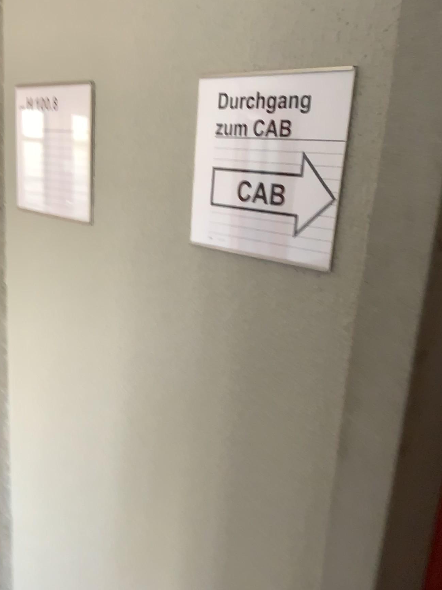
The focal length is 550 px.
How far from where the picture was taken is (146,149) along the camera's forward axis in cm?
77

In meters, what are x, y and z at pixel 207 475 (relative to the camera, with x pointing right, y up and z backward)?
(-0.02, -0.26, -0.78)

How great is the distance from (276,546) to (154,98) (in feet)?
2.04

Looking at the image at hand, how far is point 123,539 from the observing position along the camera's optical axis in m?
0.94

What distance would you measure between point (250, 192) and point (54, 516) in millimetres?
787

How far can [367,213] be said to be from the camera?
56cm

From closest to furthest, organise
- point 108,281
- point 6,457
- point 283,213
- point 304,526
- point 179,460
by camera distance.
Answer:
1. point 283,213
2. point 304,526
3. point 179,460
4. point 108,281
5. point 6,457

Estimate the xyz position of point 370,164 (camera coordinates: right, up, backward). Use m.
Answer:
(0.15, 0.13, -0.56)

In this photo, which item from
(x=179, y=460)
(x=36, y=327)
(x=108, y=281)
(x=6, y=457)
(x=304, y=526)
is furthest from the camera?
(x=6, y=457)

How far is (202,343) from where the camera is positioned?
751mm

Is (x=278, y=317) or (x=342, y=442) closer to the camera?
(x=342, y=442)

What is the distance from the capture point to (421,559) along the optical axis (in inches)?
25.6

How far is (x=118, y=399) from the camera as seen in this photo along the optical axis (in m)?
0.89

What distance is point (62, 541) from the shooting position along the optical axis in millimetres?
1067

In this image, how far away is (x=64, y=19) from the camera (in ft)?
2.79

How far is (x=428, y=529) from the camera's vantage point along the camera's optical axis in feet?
2.08

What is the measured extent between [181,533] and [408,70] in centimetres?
70

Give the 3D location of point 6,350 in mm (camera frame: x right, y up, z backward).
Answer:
(-434, -113, -1097)

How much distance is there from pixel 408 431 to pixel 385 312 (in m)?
0.12

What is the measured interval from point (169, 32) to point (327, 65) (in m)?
0.25

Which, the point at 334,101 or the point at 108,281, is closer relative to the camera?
the point at 334,101

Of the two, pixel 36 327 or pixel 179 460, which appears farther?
pixel 36 327

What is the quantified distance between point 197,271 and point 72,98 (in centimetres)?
37
